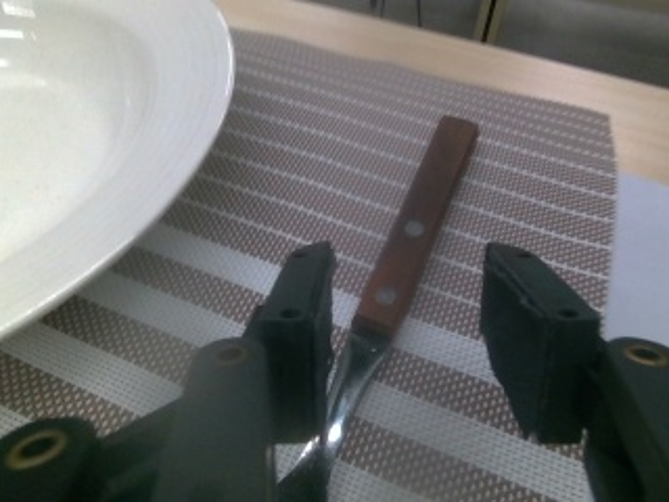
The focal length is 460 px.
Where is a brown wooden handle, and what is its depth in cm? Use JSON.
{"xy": [387, 295], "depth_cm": 13.5}
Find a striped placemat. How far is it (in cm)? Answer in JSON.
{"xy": [302, 183], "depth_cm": 16.9}
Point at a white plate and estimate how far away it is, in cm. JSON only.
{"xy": [80, 86], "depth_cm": 18.0}
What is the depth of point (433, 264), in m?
0.150
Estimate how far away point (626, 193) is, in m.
0.169
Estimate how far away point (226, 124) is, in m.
0.188
